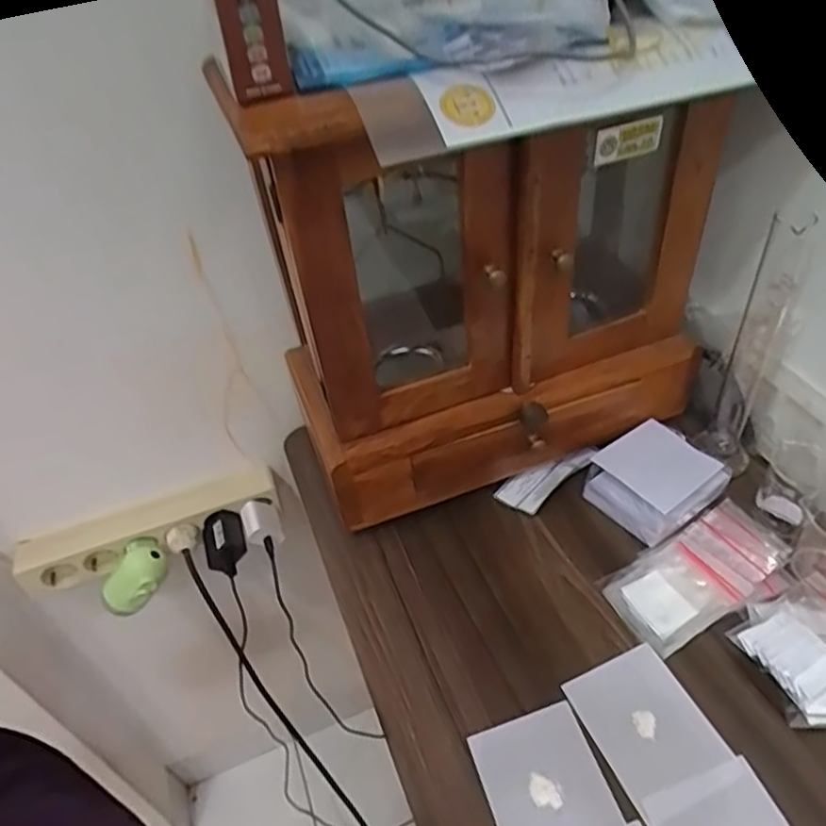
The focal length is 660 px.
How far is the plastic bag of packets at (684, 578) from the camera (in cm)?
57.4
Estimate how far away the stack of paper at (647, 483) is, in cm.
63.3
